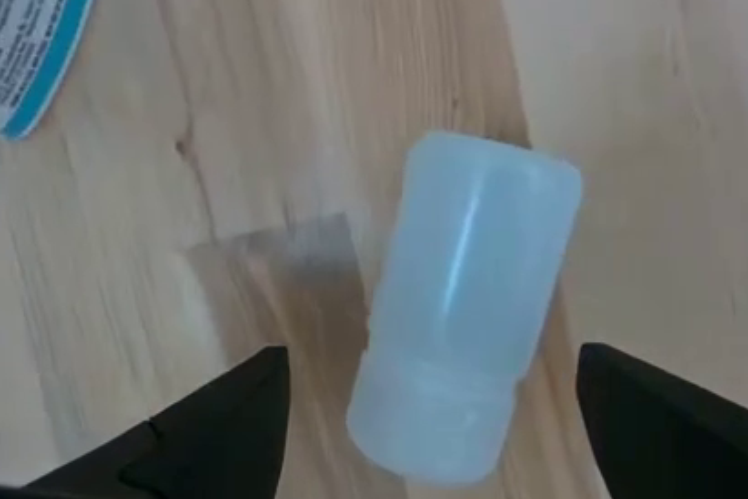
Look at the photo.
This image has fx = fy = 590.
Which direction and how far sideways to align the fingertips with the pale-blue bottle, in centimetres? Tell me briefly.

Approximately 0.6 cm right.

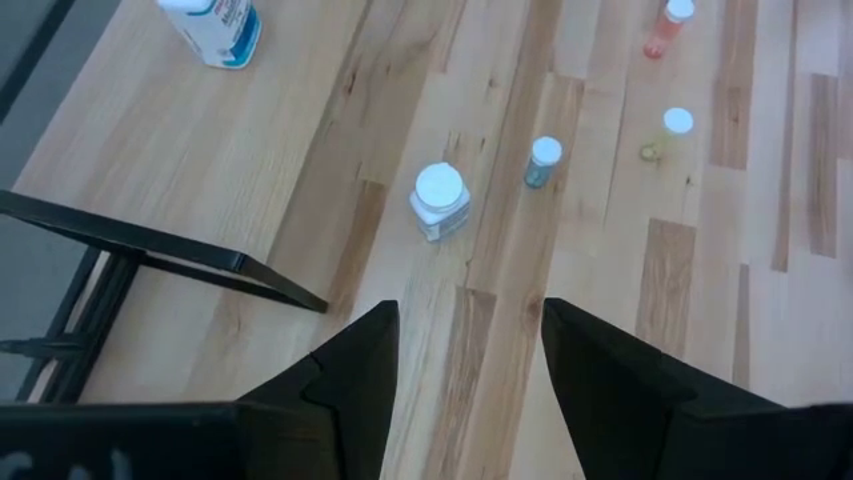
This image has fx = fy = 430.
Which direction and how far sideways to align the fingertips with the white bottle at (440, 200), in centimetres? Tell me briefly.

Approximately 0.3 cm left.

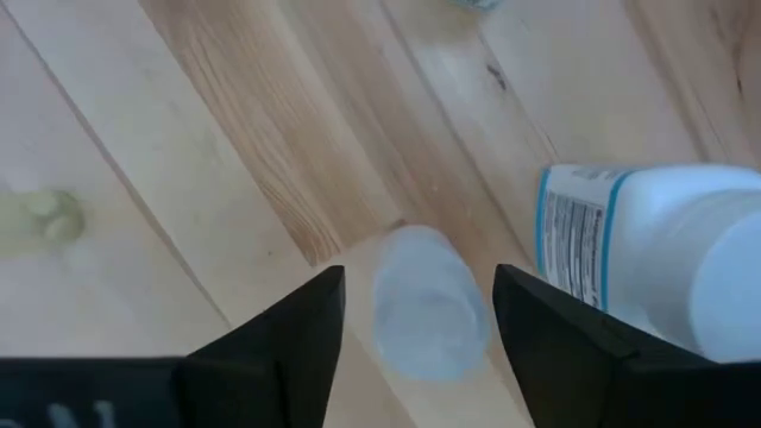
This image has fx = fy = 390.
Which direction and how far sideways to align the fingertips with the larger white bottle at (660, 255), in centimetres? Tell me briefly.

Approximately 5.0 cm right.

